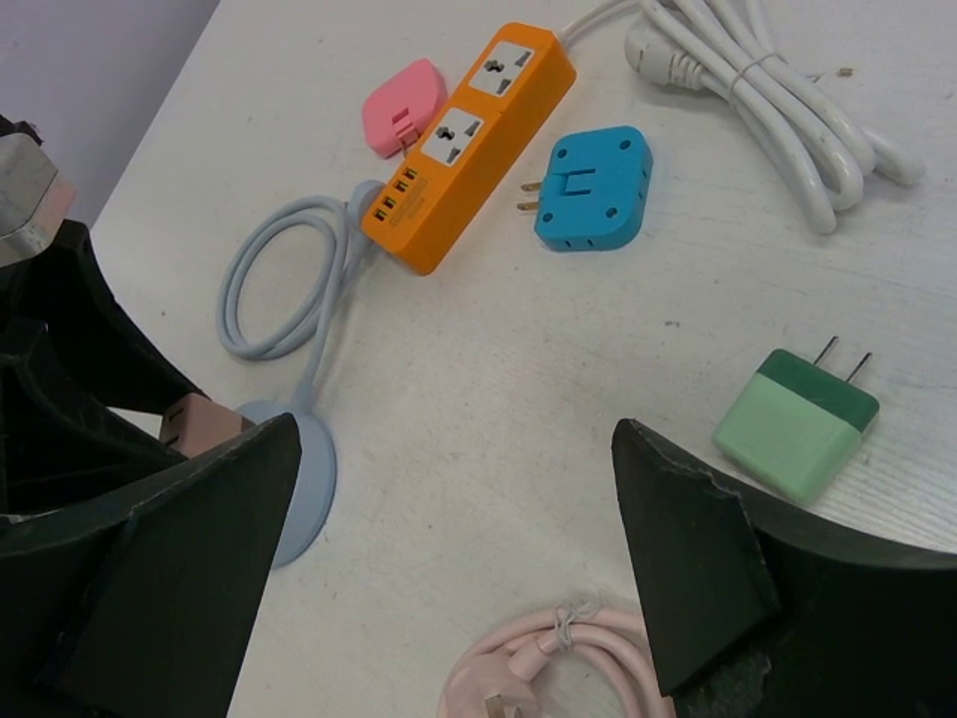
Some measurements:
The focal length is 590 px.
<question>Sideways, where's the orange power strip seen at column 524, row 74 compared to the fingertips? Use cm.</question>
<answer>3.0 centimeters to the right</answer>
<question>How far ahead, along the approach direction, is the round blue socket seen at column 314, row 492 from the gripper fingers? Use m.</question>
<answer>0.082 meters</answer>
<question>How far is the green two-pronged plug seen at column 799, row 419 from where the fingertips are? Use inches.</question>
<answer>5.4 inches</answer>
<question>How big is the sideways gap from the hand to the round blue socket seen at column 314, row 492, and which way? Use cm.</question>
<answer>9.3 centimeters to the left</answer>
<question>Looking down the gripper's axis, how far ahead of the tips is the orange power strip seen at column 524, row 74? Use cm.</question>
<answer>26.2 centimeters</answer>
